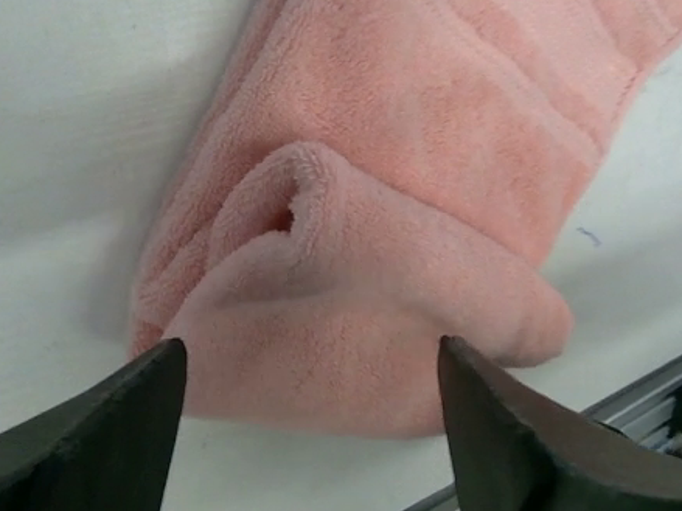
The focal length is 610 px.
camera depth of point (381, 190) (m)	0.19
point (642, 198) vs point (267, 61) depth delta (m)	0.15
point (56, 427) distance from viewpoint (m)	0.09
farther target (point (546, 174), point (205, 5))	point (546, 174)
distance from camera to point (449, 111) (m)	0.22
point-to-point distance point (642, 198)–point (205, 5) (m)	0.26
